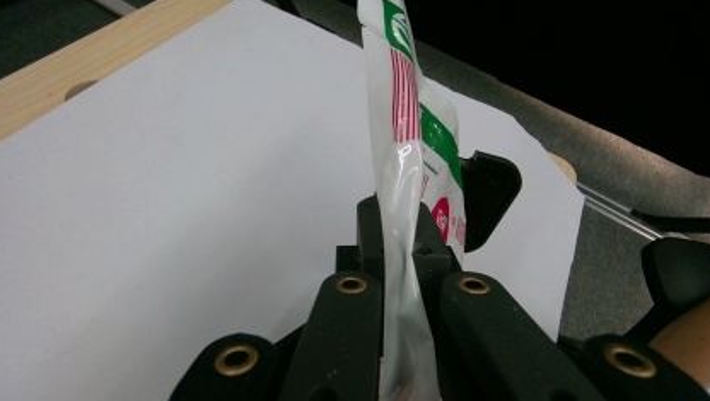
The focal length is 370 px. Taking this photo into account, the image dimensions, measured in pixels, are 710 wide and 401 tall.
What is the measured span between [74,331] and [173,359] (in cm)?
7.3

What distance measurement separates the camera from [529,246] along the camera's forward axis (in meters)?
0.351

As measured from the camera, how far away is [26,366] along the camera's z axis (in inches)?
9.74

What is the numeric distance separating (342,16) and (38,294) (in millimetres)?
1613

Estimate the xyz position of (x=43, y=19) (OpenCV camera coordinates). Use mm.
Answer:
(-1203, -699, 1430)

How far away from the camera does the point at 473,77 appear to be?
1434mm

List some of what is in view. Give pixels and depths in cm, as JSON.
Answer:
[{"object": "bag", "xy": [405, 209], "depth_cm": 8.8}]

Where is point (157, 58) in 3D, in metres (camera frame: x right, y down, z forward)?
(-0.224, -0.161, 0.420)

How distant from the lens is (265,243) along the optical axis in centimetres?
31.9

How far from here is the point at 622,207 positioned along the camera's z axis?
46.44 inches

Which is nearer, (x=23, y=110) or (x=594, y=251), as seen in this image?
(x=23, y=110)

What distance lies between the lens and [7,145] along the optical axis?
33.6cm

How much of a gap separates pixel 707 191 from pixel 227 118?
5.409 ft

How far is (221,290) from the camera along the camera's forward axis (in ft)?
0.957

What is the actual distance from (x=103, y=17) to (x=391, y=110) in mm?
1870

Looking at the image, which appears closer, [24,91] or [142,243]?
[142,243]

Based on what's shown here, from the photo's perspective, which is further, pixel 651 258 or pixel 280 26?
pixel 280 26

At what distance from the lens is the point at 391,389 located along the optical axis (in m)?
0.079
